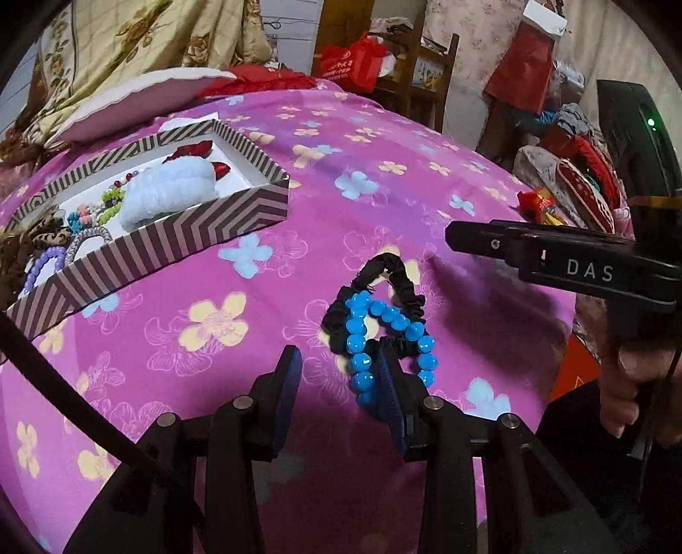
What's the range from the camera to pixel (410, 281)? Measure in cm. 15.6 centimetres
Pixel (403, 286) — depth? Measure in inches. 6.1 inches
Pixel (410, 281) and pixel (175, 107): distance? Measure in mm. 627 millimetres
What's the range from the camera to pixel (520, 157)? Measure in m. 0.752 metres
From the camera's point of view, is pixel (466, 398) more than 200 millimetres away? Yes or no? no
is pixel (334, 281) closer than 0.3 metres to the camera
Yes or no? yes
